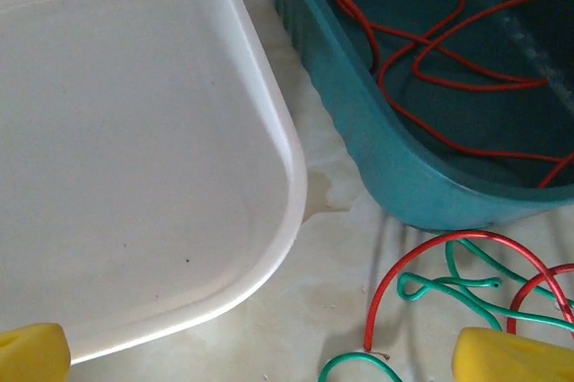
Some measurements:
(1) Give the lateral move that would center the gripper on the white tray near (126, 169).
Solution: 6.8 centimeters left
(2) Tell me whether the jaws would still fall short of the white tray near (126, 169) once pushed 23 centimeters along their axis. (Y/N)
Solution: N
(3) gripper pushed 4.1 centimeters where it points... still short of the teal tray near (436, 189)? (Y/N)
Solution: Y
(4) Sideways adjustment for the teal tray near (436, 189)?
Solution: 6.2 centimeters right
